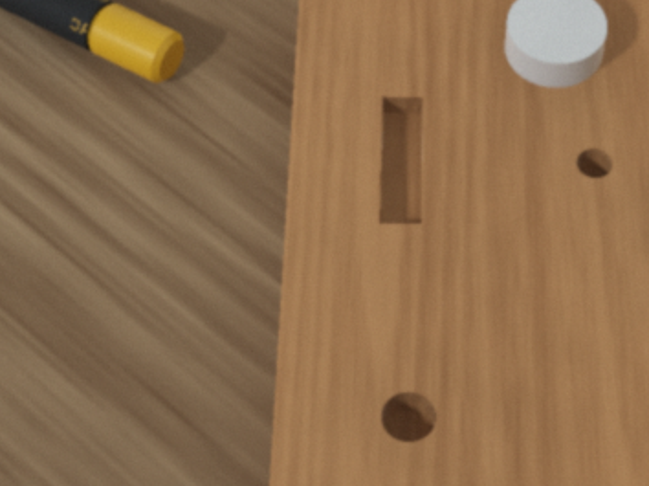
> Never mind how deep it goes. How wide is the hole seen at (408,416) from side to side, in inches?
0.3
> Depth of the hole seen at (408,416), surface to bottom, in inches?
0.2
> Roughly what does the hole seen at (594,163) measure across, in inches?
0.2
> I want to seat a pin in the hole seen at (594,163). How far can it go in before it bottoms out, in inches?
0.2
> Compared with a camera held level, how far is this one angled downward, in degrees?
58
